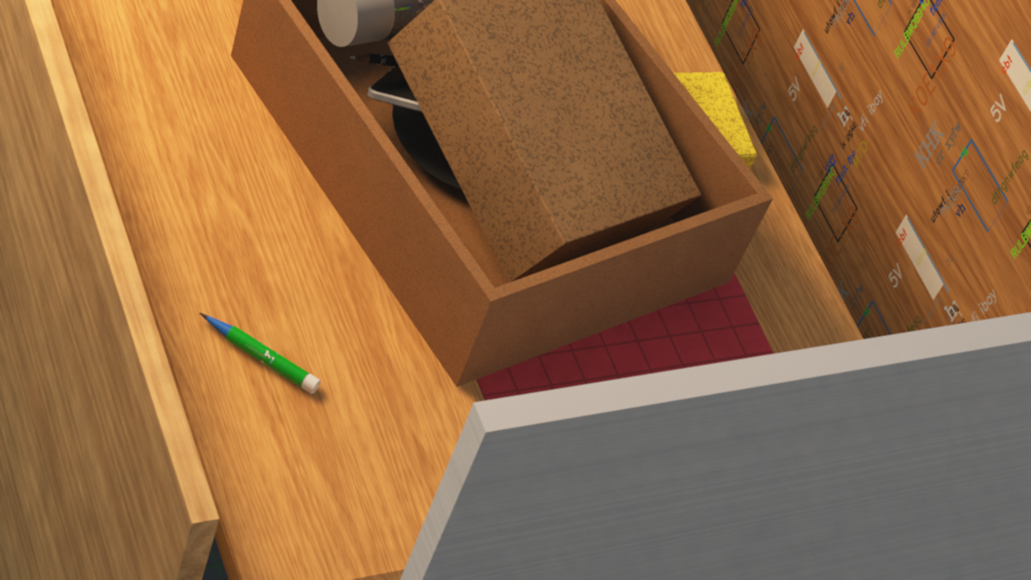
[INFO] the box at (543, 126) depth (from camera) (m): 1.94
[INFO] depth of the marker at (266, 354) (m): 1.88
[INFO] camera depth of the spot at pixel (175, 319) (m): 1.90
